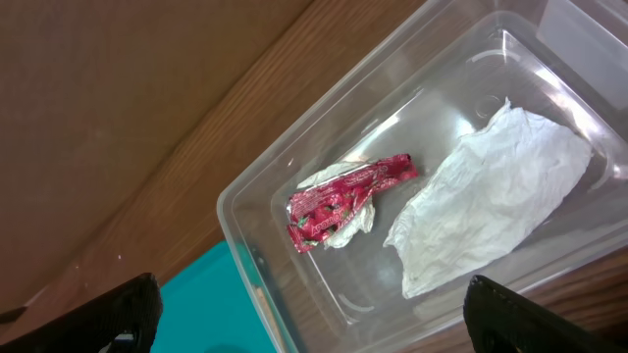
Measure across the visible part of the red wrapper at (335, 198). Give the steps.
True size ≈ 13.3 cm
Endpoints: (288, 231), (403, 154)
Size in pixels = √((403 − 288)² + (231 − 154)²) = 138 px
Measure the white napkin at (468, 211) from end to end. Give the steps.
True size ≈ 17.5 cm
Endpoints: (403, 274), (558, 125)
Size in pixels = √((558 − 403)² + (274 − 125)²) = 215 px
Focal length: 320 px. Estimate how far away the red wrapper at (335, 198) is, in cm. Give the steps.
Distance = focal length × true size ÷ size in pixels = 320 × 13.3 ÷ 138 = 30.8 cm
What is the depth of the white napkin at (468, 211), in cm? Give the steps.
Distance = focal length × true size ÷ size in pixels = 320 × 17.5 ÷ 215 = 26.0 cm
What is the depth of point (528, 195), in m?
0.253
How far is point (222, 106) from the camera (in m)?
0.469
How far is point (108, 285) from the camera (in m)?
0.602
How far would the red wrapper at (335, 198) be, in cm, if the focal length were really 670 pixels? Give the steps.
Distance = focal length × true size ÷ size in pixels = 670 × 13.3 ÷ 138 = 64.6 cm
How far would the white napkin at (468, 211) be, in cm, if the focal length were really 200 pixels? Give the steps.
Distance = focal length × true size ÷ size in pixels = 200 × 17.5 ÷ 215 = 16.3 cm
